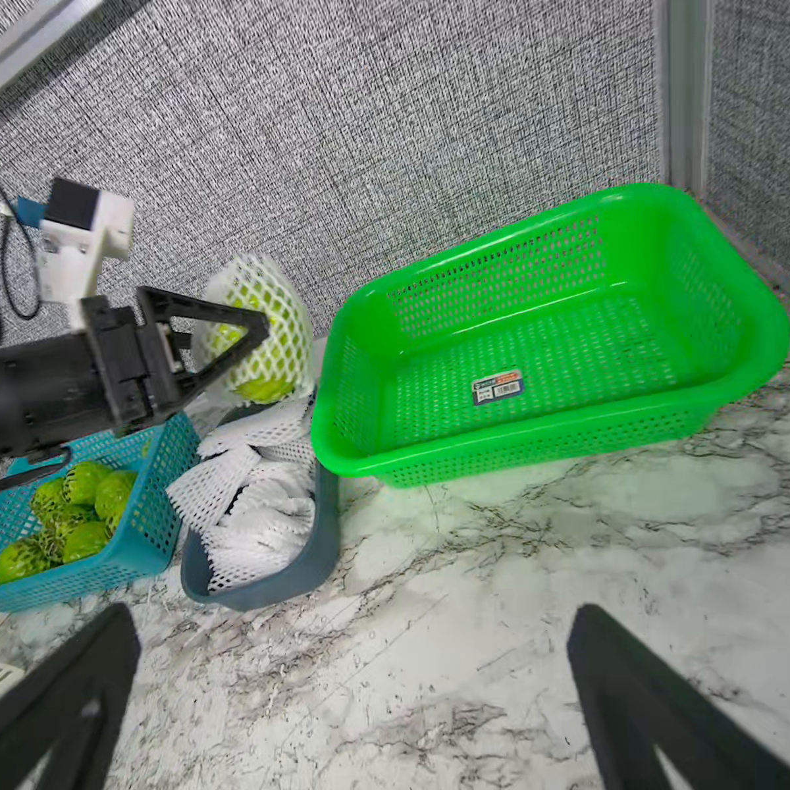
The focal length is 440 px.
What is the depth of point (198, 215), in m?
0.60
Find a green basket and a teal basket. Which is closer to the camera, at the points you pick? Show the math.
Green basket: at (575, 336), depth ≈ 48.5 cm
Teal basket: at (158, 451), depth ≈ 56.7 cm
Compare the depths: 48.5 < 56.7
Closer: green basket
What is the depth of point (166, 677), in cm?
46.7
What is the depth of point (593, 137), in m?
0.51
